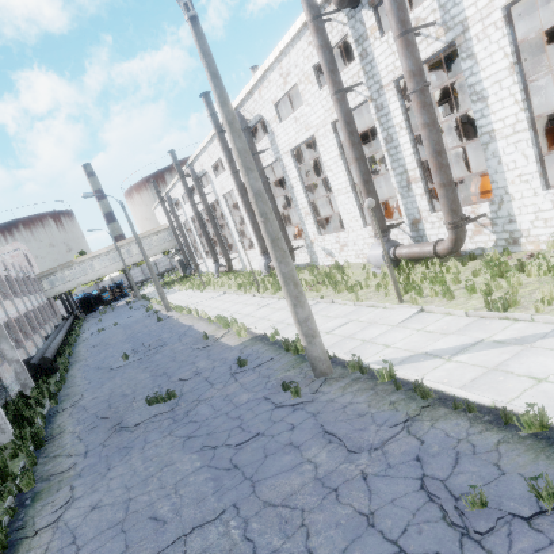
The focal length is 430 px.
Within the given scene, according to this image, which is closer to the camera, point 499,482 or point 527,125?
point 499,482

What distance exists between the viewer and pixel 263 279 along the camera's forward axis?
28947 millimetres

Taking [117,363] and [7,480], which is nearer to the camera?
[7,480]

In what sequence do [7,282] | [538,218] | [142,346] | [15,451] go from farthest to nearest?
[7,282]
[142,346]
[538,218]
[15,451]

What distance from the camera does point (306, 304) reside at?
10615mm

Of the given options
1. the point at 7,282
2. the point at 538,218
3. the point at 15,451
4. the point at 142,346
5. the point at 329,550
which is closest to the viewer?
the point at 329,550

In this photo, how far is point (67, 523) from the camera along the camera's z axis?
7.99m

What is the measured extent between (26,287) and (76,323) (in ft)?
32.5

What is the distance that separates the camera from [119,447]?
10820 mm

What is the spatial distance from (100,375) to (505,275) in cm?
1723

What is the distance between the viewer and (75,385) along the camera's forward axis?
2003 cm

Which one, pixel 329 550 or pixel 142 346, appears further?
pixel 142 346

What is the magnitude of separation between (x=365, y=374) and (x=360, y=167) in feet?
36.5

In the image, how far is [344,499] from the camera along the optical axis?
245 inches

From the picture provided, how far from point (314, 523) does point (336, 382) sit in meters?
4.52

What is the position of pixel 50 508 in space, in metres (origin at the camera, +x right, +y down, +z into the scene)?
(-5.08, 5.20, 8.78)

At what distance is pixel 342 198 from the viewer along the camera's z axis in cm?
2296

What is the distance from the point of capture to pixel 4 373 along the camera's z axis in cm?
2225

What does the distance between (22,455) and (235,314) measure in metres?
11.9

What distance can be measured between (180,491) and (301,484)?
8.35 ft

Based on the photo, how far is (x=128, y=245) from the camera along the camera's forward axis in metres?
60.1

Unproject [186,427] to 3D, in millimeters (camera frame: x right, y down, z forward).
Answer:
(-2357, 3897, 10649)

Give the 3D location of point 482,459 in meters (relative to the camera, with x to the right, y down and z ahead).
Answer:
(2.83, 2.56, 6.07)
